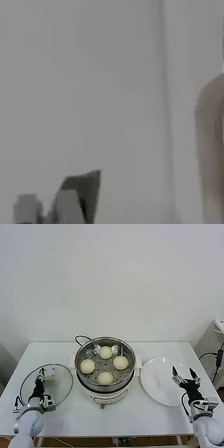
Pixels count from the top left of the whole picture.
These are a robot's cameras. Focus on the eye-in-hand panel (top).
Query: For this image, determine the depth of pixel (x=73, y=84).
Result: About 50 cm
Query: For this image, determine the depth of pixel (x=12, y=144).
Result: About 51 cm
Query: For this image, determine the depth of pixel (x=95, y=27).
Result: About 48 cm
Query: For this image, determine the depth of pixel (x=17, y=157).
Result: About 51 cm
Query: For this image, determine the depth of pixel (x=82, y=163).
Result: About 53 cm
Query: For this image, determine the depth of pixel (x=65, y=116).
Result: About 51 cm
